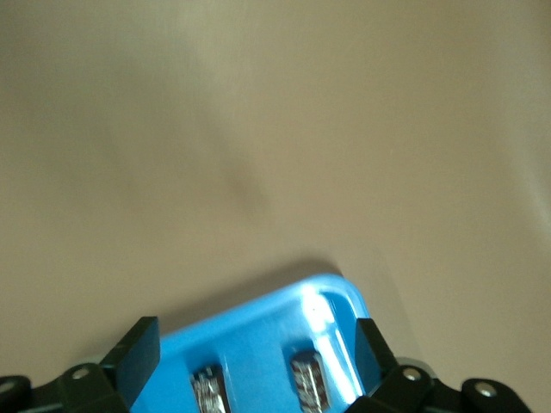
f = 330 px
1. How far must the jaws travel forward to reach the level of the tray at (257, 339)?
Roughly 0.138 metres.
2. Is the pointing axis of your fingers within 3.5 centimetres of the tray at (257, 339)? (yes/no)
No
